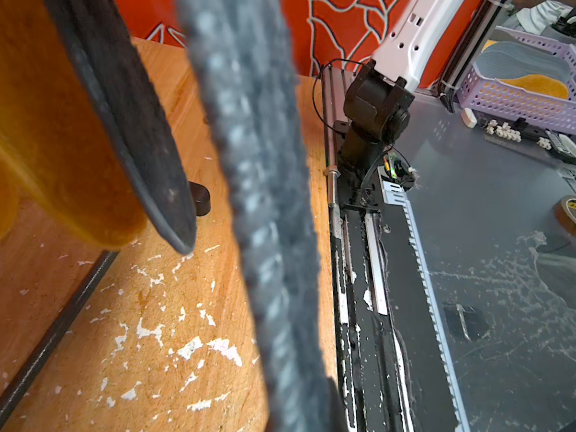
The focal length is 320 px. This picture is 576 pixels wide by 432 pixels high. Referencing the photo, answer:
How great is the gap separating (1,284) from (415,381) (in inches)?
16.54

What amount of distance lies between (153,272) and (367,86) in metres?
0.34

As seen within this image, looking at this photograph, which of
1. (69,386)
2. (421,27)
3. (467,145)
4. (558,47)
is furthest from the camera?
(558,47)

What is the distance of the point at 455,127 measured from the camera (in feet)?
2.22

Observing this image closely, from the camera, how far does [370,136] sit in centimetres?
46.6

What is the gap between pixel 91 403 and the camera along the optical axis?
0.27 m

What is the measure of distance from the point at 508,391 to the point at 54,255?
0.50 meters

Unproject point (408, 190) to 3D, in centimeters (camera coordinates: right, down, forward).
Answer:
(19.6, -3.9, 52.1)

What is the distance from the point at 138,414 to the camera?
0.27 meters

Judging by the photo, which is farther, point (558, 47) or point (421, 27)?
point (558, 47)

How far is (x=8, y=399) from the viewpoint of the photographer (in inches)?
10.31

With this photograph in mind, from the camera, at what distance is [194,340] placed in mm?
317

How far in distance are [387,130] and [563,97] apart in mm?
607

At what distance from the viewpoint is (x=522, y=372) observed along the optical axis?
1.196ft

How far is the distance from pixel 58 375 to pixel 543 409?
48.0 centimetres

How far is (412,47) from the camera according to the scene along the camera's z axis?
39.7cm

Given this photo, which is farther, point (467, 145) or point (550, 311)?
point (467, 145)

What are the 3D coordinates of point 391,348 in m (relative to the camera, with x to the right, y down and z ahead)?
(0.115, 0.136, 0.354)

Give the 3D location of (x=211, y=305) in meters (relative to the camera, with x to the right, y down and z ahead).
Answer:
(-0.079, 0.088, 0.342)

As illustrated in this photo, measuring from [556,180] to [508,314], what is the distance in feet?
1.25

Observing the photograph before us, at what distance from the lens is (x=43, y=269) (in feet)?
1.08

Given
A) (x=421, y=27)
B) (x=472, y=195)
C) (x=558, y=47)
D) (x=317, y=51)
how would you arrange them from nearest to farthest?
(x=421, y=27) < (x=472, y=195) < (x=317, y=51) < (x=558, y=47)
